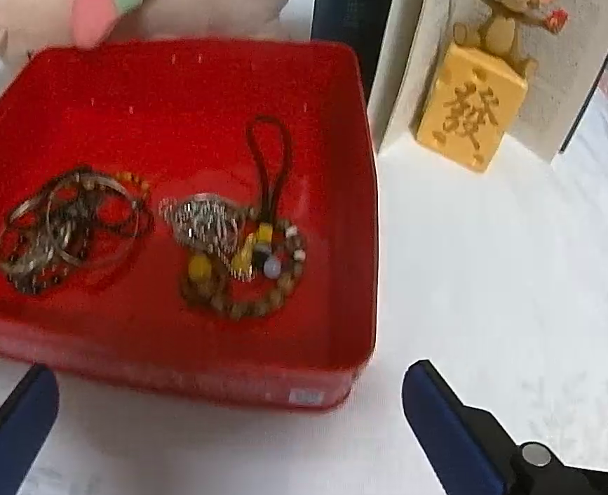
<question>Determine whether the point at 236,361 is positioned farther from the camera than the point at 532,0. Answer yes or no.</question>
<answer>no</answer>
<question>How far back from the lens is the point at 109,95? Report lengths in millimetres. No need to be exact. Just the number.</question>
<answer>316</answer>
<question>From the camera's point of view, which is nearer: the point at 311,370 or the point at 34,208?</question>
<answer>point at 311,370</answer>
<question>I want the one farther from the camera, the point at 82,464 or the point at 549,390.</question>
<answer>point at 549,390</answer>
